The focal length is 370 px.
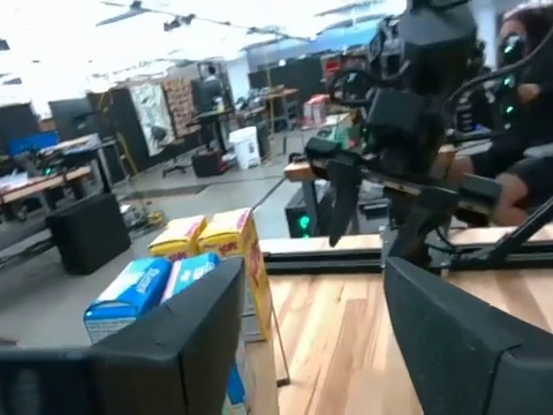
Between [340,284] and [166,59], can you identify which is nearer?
[340,284]

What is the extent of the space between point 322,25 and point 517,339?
226.32 inches

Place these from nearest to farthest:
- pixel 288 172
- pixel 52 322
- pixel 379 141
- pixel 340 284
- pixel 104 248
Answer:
pixel 379 141
pixel 340 284
pixel 288 172
pixel 52 322
pixel 104 248

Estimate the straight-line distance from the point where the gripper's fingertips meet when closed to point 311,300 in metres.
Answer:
0.613

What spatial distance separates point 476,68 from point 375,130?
10.9cm

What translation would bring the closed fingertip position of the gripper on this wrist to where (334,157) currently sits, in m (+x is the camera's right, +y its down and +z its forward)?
(0.044, -0.069, 0.253)

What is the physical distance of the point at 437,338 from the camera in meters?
0.076

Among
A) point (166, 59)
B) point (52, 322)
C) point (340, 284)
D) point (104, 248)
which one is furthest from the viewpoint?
point (166, 59)

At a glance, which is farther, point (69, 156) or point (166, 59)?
point (166, 59)

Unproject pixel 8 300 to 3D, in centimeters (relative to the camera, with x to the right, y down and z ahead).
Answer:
(-227.2, 78.7, 318.4)

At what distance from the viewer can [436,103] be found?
0.951ft

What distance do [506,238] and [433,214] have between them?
42.8 centimetres

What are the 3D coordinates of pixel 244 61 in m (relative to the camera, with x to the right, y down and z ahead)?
(-0.469, -2.173, 5.582)

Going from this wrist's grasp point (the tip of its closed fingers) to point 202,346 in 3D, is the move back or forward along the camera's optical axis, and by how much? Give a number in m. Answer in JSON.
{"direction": "back", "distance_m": 0.043}

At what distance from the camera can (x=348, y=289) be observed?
27.91 inches

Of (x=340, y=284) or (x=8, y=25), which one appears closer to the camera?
(x=340, y=284)

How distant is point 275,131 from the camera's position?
19.357 feet

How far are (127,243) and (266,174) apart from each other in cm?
231.4

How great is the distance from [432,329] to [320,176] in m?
0.346

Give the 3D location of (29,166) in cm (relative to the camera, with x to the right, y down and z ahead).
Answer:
(-242.6, -40.2, 369.7)

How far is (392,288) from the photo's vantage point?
0.326ft

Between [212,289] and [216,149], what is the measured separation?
19.918 ft

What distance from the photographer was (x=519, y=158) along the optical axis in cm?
168.4

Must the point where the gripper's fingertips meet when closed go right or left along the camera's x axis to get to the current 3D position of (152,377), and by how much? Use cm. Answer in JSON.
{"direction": "left", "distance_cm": 2.8}

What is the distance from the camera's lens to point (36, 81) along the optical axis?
460.4cm

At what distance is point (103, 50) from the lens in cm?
517.7

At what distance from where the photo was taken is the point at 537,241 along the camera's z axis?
0.689 meters
